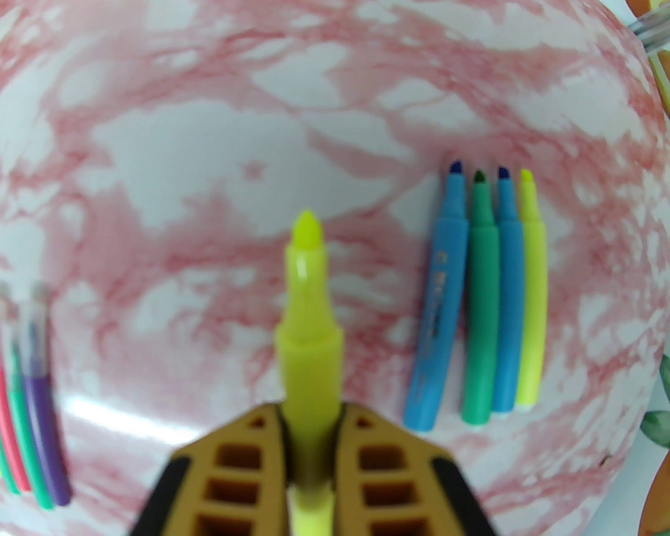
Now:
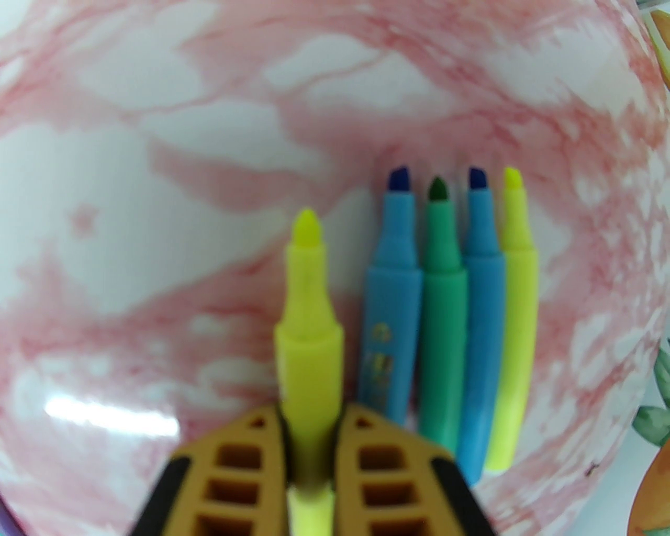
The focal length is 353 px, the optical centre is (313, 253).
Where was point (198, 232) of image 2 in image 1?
[336, 187]
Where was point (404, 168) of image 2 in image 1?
[458, 162]
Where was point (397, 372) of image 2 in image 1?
[456, 287]
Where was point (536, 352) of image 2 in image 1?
[550, 310]
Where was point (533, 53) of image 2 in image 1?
[544, 95]
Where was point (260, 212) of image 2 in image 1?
[375, 180]
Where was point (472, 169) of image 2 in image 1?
[500, 168]
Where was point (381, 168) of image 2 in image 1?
[445, 162]
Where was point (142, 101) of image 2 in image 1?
[301, 102]
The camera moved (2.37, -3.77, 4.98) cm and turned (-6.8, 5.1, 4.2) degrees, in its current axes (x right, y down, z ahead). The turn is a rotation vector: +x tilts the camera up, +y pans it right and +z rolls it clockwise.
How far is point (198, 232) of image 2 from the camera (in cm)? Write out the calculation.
Same point in image 1: (336, 187)
Lens distortion: small
Without the rotation = (336, 187) rotated by (6.8, -5.1, -4.2) degrees = (298, 142)
Shift in x = 298 - 198 = 100 px
Pixels from centre = 298 - 313 = -15 px
Depth = (focal length * move right - pixels from centre * move ahead) / shift = (353 * 2.37 - (-15) * 4.98) / 100 = (836.61 - (-74.7)) / 100 = 911.31 / 100 = 9.1 cm
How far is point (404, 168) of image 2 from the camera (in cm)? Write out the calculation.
Same point in image 1: (458, 162)
Lens distortion: too large to triangulate
Depth ≈ 9.0 cm
